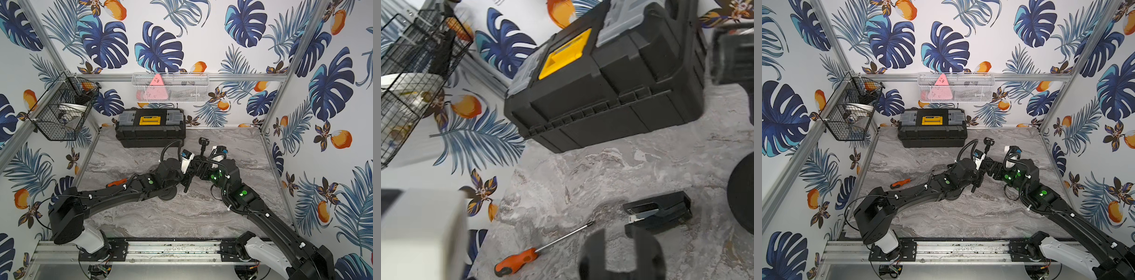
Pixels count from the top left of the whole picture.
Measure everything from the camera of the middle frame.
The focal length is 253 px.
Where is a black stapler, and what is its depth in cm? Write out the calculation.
Position in the image: (658, 213)
Edge pixels: (628, 220), (690, 206)
Size in pixels = √((690 - 628)² + (220 - 206)²) = 64 px
True size ≈ 9.8 cm
Depth = focal length × true size / size in pixels = 253 × 9.8 / 64 = 38.7 cm
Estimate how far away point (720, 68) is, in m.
0.170
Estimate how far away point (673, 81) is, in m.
0.360
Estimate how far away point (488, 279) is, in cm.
59.4
